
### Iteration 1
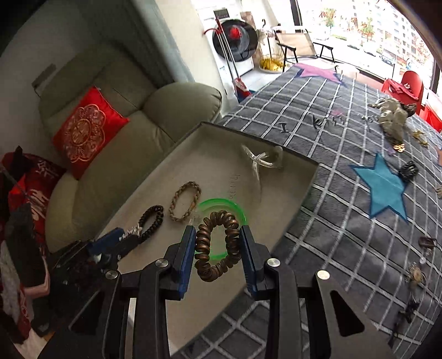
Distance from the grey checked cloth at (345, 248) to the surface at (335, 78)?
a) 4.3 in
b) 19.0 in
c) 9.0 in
b
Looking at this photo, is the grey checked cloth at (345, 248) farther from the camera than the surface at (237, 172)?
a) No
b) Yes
a

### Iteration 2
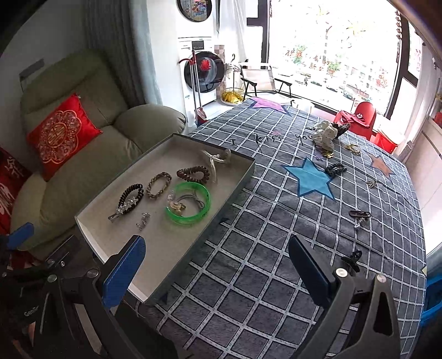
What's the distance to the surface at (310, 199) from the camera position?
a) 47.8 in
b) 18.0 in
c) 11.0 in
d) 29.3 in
c
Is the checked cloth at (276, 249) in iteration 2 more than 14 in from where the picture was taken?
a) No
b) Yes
a
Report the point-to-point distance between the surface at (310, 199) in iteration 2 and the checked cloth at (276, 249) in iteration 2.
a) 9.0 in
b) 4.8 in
b
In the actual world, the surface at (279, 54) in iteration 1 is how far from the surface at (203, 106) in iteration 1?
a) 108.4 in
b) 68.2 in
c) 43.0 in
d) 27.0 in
b
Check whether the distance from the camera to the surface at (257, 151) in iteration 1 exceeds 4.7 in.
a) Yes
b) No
a
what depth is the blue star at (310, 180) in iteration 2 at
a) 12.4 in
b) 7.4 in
a
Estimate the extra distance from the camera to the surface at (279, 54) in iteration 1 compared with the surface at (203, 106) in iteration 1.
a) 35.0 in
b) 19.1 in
a
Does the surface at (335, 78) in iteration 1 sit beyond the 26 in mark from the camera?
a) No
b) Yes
a
